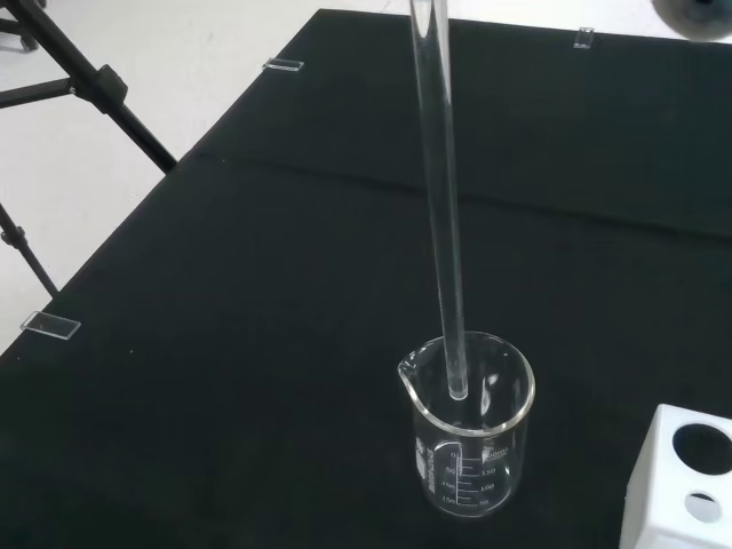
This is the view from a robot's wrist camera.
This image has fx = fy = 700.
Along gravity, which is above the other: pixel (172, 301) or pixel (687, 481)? pixel (687, 481)
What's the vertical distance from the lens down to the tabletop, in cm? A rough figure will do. about 40cm
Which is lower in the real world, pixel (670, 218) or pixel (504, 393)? pixel (670, 218)
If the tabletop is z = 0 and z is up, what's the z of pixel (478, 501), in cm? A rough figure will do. about 2cm
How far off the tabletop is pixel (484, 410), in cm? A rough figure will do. about 4cm
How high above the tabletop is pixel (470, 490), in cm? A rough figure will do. about 4cm
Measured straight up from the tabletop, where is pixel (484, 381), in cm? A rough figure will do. about 7cm
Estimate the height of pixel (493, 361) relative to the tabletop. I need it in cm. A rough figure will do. about 8cm
